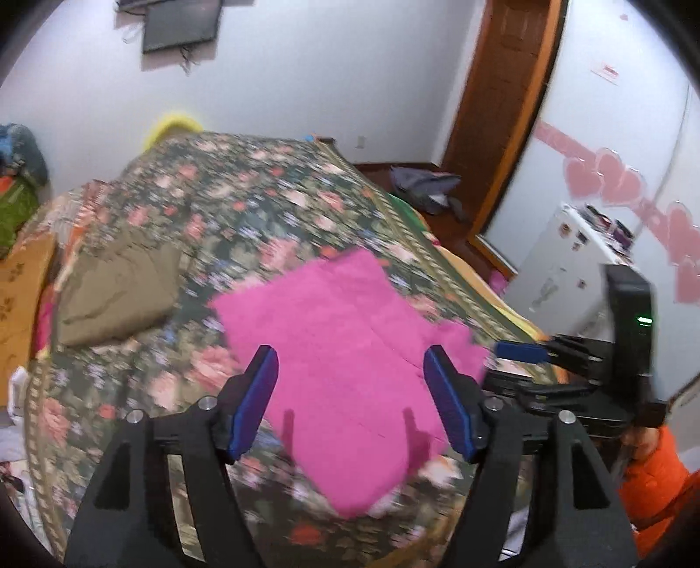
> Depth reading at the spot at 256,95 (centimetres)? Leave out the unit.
118.6
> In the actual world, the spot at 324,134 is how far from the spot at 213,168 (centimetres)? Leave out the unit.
129.3
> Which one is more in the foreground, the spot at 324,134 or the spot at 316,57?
spot at 316,57
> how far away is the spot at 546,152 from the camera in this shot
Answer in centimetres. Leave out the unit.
91.6
